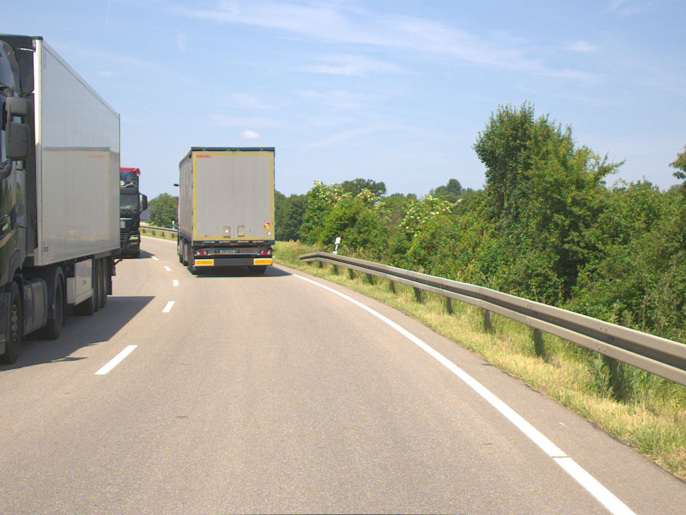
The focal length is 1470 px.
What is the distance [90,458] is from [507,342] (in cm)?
929

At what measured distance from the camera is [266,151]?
145 feet

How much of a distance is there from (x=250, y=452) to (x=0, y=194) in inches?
297

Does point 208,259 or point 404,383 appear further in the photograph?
point 208,259

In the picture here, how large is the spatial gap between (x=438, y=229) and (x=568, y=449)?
4448cm

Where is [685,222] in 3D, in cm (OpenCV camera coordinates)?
(693, -71, 2975)

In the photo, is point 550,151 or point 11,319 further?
point 550,151

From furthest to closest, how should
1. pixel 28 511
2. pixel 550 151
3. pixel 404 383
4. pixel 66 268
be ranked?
pixel 550 151 > pixel 66 268 > pixel 404 383 > pixel 28 511

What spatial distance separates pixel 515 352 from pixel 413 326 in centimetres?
529

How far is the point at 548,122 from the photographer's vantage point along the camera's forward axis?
128 feet

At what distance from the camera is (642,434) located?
10892mm

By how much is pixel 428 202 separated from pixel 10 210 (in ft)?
145

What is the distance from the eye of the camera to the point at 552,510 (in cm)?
821

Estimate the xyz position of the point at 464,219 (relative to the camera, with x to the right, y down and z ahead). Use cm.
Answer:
(425, -129, 5119)

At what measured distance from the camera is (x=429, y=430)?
11.4 metres

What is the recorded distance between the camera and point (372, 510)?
8178 millimetres

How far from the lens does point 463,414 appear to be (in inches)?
491

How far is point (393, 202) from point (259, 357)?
58.5 m

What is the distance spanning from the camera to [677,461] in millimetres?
9714

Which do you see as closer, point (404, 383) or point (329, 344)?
point (404, 383)

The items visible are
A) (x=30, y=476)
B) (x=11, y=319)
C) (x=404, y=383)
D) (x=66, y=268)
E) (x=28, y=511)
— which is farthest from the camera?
(x=66, y=268)

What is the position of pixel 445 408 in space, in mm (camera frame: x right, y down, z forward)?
(895, 1314, 12869)

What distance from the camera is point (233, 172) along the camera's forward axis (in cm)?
4400
